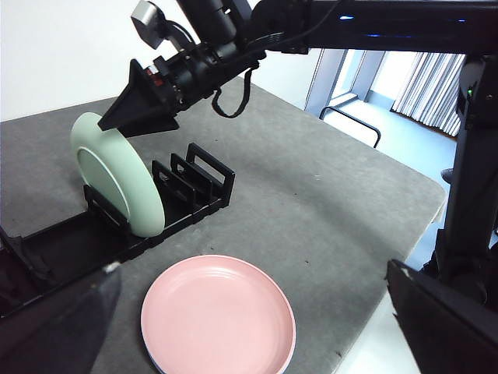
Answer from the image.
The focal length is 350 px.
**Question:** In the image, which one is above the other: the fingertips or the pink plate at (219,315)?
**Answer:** The fingertips.

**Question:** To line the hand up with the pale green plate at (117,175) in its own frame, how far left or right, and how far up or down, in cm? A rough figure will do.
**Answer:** Left: 17 centimetres; down: 7 centimetres.

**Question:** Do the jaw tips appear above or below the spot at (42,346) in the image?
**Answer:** Above.

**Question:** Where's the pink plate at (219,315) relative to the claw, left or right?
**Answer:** Left.

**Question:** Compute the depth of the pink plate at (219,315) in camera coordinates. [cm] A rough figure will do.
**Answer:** 49 centimetres.

